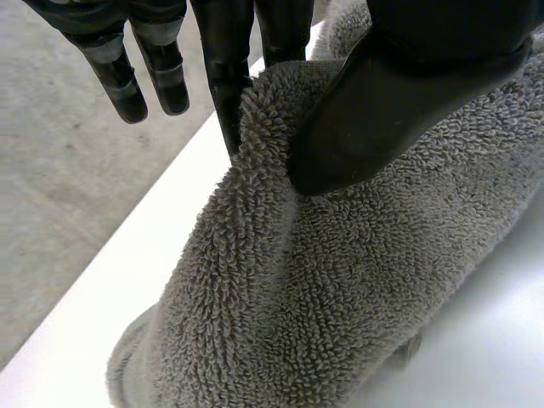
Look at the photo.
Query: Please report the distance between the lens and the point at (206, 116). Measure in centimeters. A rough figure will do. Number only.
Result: 79
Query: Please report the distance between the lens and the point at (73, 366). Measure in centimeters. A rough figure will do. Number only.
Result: 39
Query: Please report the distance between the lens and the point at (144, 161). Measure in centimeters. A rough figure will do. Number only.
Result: 67
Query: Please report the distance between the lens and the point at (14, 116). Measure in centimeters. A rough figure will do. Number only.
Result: 52
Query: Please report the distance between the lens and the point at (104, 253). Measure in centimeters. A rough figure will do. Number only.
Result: 56
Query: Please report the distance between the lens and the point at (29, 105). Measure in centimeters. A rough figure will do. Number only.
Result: 53
